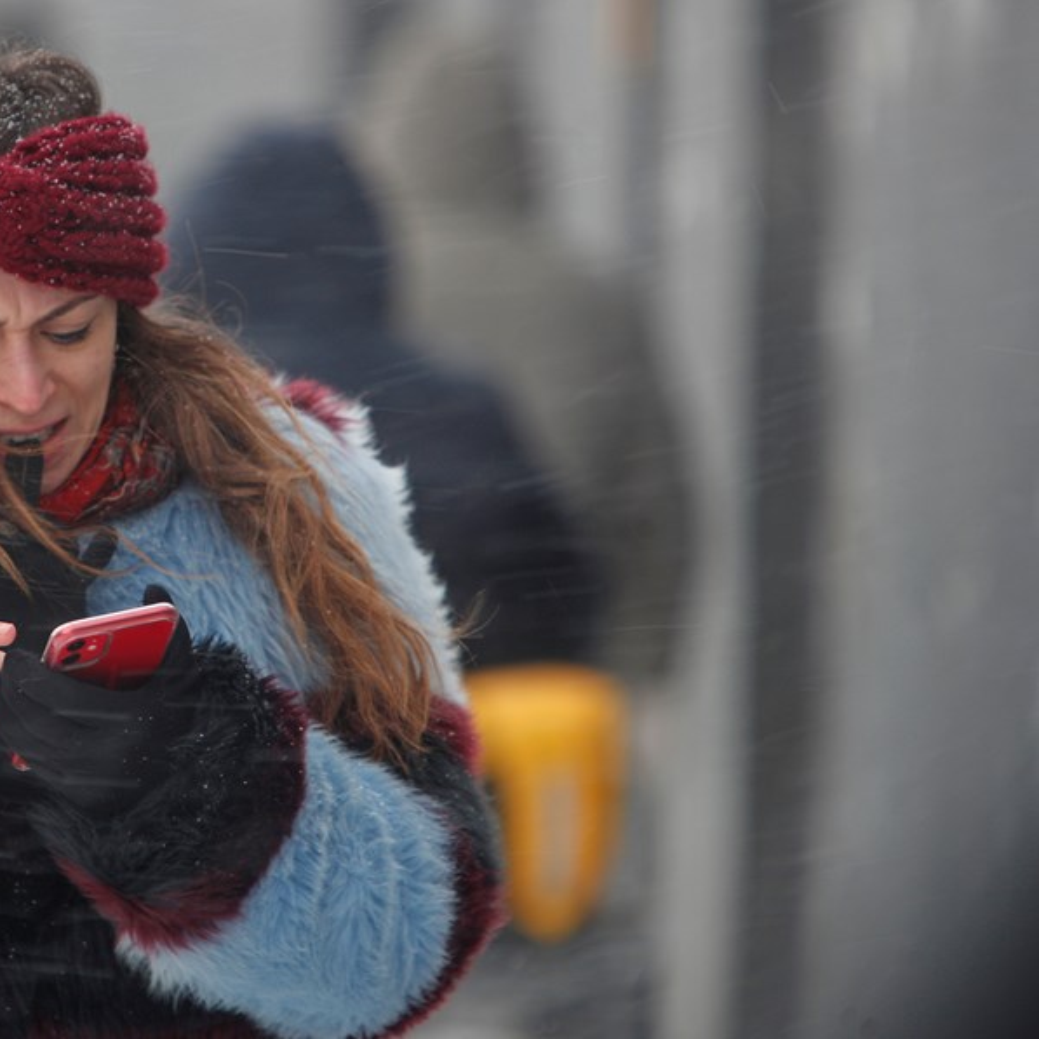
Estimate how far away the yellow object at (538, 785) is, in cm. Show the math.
Endpoints: (515, 666), (566, 937)
Physical size ≈ 16.6 cm
Size in the image = √((566 - 515)² + (937 - 666)²) = 276 px
Focal length ≈ 15050 px
Distance = focal length × physical size / size in the image = 15050 × 16.6 / 276 = 905.2 cm
